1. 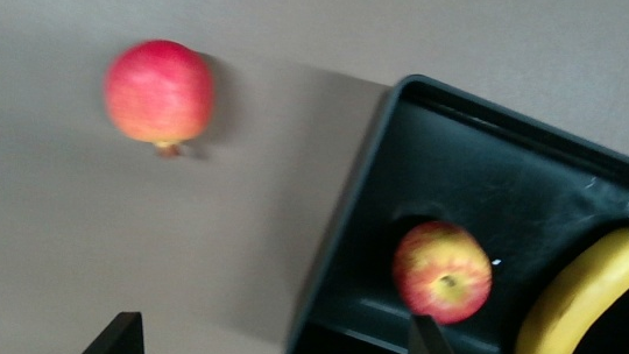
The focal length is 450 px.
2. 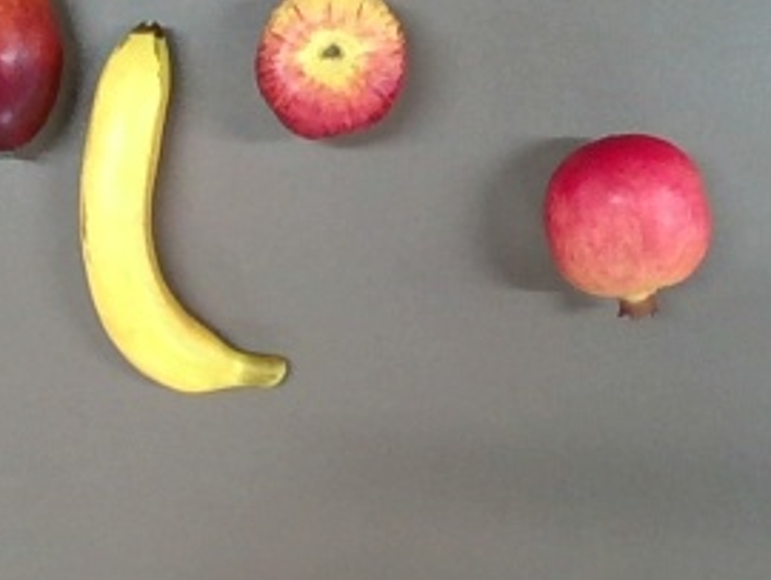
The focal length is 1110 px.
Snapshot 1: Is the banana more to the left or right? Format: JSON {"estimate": "right"}
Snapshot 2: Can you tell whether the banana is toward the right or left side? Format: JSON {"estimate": "left"}
